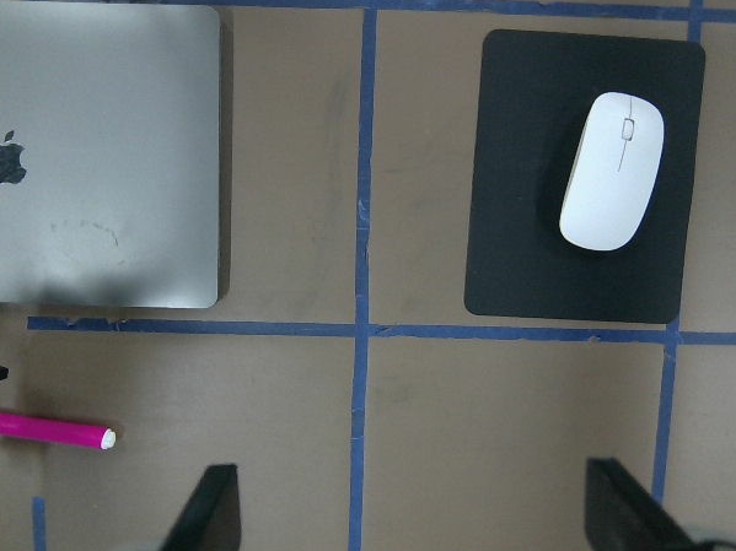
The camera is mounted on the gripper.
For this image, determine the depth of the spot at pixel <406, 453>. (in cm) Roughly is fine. 45 cm
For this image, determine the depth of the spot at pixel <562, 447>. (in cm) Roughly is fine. 45 cm
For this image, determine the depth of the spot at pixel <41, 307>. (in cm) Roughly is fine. 43 cm
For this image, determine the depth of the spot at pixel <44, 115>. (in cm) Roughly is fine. 40 cm
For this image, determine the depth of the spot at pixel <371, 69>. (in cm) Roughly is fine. 41 cm
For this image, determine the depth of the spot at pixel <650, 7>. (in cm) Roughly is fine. 41 cm
